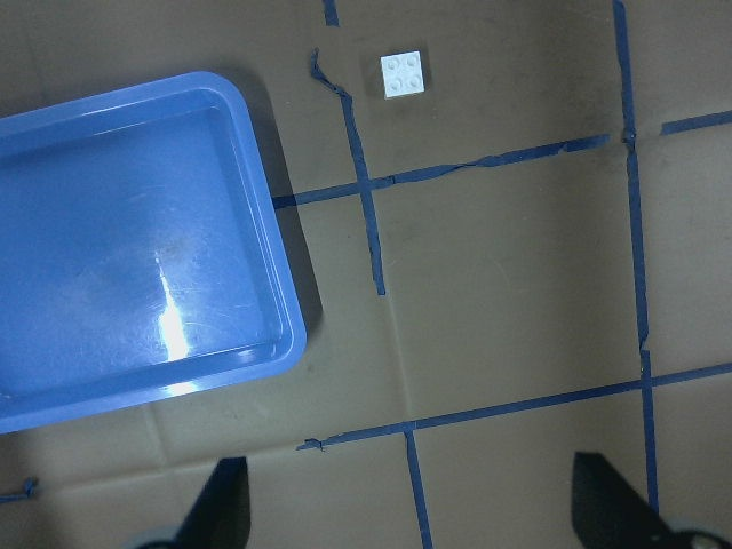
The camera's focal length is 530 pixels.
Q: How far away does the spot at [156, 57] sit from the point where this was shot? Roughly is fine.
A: 44 cm
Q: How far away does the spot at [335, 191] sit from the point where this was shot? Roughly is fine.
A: 47 cm
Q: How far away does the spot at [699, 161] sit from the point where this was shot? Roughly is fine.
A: 47 cm
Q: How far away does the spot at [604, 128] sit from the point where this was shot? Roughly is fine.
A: 46 cm
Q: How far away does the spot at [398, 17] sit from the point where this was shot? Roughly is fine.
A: 44 cm
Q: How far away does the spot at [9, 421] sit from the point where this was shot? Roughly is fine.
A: 49 cm
